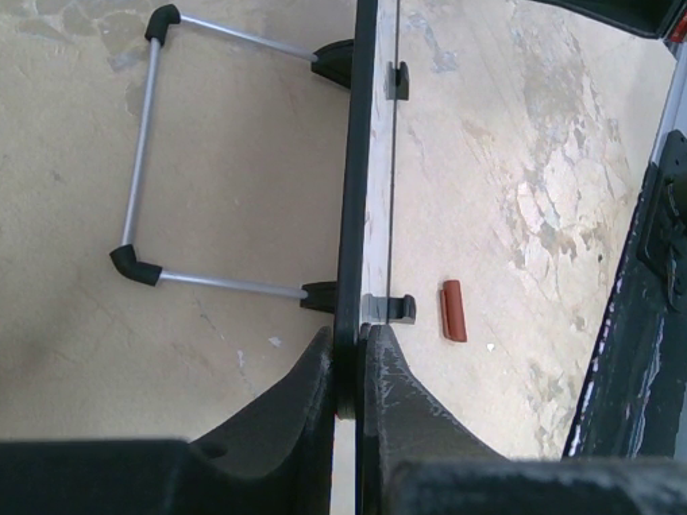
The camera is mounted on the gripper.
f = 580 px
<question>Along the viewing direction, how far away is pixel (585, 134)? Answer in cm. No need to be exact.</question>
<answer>54cm</answer>
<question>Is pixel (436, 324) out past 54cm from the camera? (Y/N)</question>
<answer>N</answer>
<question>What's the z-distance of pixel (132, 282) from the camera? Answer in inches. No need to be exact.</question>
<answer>12in</answer>
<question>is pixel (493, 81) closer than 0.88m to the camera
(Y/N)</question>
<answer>Y</answer>
